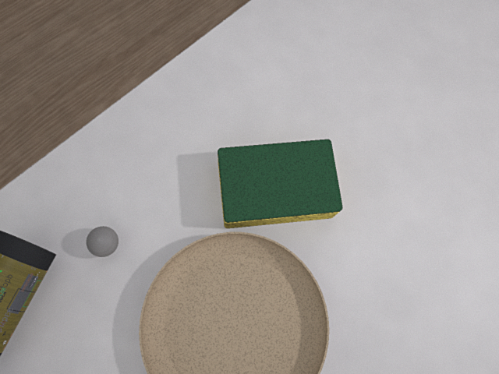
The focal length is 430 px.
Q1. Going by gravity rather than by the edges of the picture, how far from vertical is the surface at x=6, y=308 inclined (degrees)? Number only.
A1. 38

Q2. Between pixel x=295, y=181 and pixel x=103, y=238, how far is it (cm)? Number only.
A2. 18

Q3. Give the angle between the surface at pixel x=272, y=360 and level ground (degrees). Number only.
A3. 0

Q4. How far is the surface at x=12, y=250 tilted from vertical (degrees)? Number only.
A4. 79

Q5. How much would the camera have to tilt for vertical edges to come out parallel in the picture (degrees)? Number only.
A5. 74

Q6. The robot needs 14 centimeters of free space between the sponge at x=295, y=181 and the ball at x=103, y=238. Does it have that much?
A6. no

